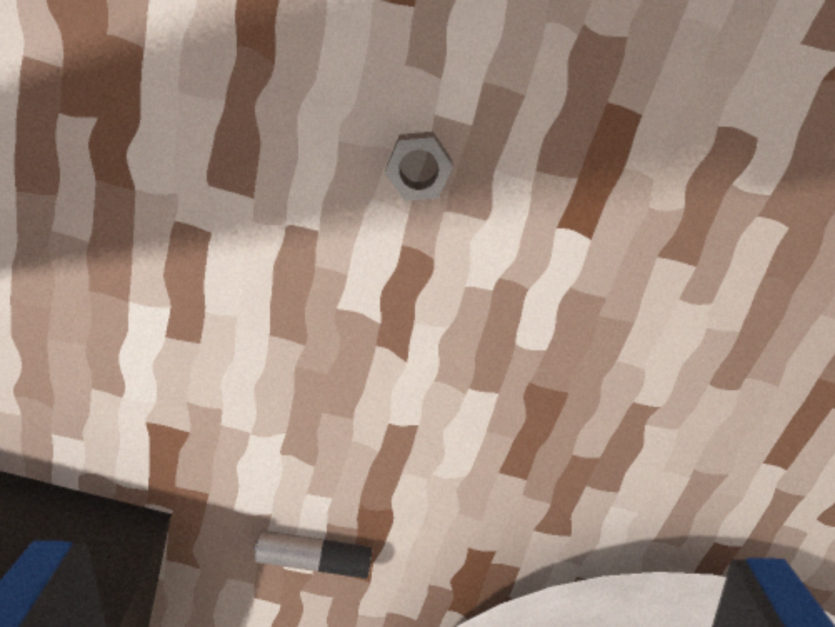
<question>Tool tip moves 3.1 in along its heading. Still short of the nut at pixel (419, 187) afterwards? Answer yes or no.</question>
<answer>yes</answer>
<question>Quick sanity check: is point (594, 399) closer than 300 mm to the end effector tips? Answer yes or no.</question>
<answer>yes</answer>
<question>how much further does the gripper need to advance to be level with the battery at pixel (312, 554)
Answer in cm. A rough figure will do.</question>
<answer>about 17 cm</answer>
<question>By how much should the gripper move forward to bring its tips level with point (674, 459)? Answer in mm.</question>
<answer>about 177 mm</answer>
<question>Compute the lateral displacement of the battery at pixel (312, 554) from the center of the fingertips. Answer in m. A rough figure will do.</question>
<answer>left: 0.05 m</answer>
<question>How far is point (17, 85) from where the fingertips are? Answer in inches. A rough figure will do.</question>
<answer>about 9 in</answer>
